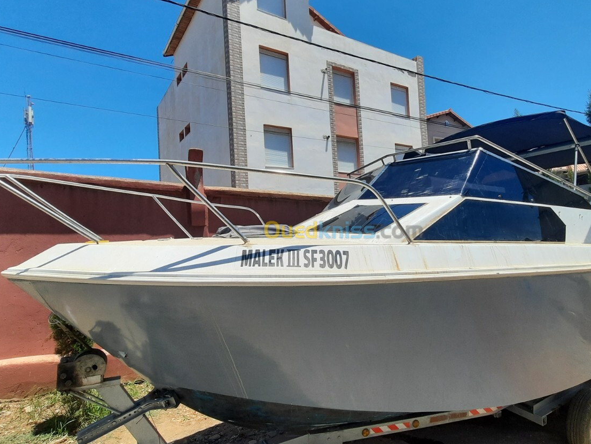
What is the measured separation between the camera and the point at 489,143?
284 centimetres

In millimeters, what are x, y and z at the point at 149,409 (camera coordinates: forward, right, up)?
(2258, -734, -961)

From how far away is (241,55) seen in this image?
12940 mm

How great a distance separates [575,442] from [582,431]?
102 mm

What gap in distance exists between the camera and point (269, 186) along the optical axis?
1238 centimetres

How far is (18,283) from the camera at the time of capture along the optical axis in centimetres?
231

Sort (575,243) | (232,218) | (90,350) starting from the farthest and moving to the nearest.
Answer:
(232,218)
(575,243)
(90,350)

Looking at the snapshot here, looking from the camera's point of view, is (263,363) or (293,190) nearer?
(263,363)

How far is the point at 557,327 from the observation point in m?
2.33

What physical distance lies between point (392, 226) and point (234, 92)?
1136 centimetres

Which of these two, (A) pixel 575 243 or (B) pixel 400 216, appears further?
(A) pixel 575 243

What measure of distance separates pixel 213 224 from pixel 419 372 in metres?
4.11

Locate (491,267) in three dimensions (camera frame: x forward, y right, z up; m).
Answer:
(2.03, 0.99, -0.23)

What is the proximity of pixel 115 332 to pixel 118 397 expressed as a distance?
468 millimetres

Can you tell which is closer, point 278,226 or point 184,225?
point 278,226

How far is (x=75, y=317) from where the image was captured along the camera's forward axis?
2181mm

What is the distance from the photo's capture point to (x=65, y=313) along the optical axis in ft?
7.26

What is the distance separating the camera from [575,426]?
282 cm

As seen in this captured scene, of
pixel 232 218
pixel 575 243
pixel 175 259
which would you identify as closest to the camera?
pixel 175 259

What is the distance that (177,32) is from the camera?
16955mm

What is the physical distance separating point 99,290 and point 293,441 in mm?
1445

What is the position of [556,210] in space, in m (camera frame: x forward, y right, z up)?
(3.01, 1.97, 0.09)

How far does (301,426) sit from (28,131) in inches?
719
